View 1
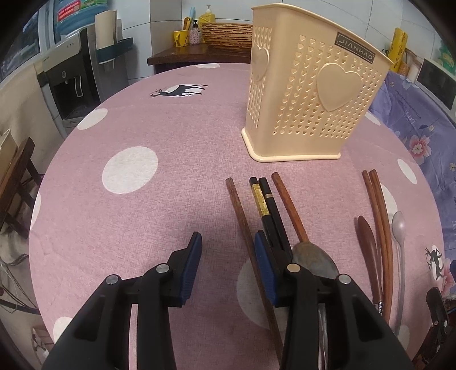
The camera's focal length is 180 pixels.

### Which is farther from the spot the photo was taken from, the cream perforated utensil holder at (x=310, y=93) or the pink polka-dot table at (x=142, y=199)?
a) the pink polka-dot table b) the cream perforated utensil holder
a

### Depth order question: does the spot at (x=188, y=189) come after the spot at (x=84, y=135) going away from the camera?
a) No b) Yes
a

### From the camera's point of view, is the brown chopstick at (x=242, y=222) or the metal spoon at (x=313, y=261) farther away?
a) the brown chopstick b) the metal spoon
a

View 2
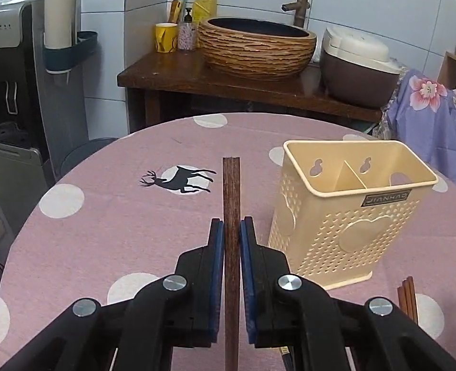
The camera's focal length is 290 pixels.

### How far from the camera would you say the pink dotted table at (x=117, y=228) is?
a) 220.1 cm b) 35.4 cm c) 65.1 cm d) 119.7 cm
b

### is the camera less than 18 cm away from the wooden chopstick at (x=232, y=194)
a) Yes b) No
a

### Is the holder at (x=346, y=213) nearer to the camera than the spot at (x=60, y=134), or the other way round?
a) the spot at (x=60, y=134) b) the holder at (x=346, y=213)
b

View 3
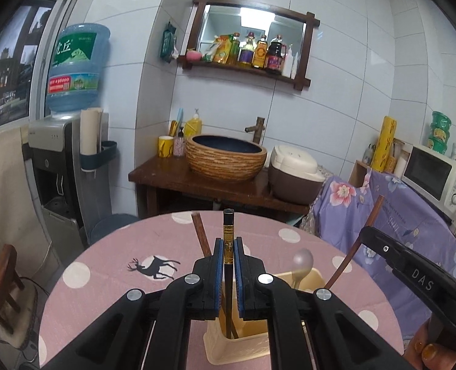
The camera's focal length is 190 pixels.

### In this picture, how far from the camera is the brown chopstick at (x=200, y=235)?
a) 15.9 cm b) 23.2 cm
a

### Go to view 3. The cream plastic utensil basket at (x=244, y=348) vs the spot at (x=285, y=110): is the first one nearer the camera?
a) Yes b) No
a

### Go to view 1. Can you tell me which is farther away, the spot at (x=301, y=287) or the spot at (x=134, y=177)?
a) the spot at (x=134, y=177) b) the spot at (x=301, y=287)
a

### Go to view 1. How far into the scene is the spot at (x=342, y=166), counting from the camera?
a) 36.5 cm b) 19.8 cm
b

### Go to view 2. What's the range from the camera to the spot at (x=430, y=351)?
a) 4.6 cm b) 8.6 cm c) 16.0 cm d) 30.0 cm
a

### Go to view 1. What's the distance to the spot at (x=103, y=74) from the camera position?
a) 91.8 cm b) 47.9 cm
b

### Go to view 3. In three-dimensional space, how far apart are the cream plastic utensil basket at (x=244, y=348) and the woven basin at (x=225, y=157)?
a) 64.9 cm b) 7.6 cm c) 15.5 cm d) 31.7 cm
a

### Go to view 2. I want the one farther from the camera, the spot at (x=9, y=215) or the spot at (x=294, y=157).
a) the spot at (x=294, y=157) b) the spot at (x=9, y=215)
b

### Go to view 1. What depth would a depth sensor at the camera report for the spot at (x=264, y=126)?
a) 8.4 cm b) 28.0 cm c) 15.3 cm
c

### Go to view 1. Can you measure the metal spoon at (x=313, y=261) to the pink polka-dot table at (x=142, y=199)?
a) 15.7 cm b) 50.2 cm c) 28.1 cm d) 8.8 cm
a

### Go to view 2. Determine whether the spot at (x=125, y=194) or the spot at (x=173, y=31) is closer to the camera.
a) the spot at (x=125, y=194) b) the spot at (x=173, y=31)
a

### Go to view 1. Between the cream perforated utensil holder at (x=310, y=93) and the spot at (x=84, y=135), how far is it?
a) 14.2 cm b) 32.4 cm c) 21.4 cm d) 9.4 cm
b

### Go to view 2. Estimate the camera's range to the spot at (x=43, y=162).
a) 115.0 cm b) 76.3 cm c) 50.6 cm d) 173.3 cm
b

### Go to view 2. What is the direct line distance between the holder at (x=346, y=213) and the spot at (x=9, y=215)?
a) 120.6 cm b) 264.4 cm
a

